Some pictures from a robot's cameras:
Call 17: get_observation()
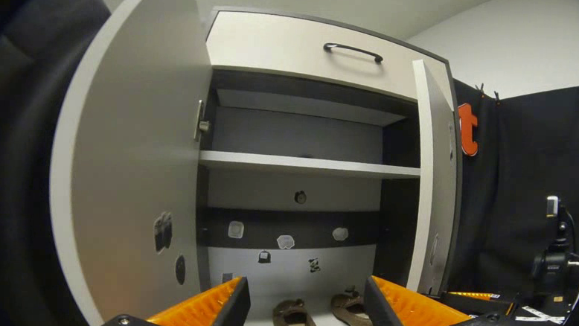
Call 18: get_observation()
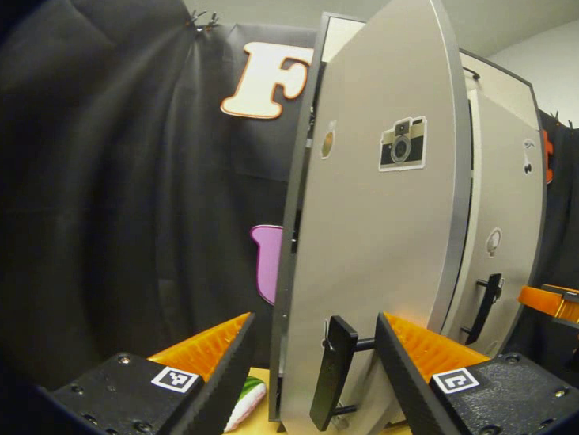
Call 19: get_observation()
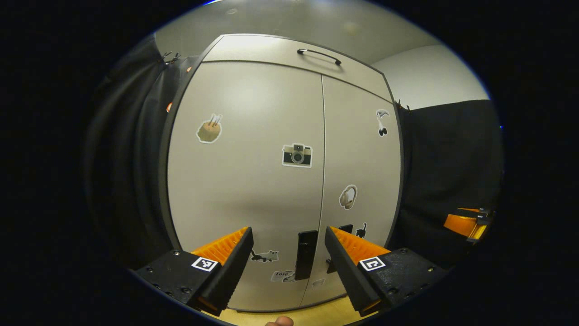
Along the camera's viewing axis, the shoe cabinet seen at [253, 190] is nineteen centimetres out.
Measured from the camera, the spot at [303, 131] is twenty-two centimetres away.
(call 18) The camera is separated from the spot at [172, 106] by sixty centimetres.
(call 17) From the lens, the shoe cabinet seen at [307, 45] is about thirty-eight centimetres away.
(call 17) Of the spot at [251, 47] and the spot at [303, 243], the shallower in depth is the spot at [251, 47].
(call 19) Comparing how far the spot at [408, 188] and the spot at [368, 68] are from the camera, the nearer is the spot at [368, 68].
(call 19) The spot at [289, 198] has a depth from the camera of twenty-one centimetres.
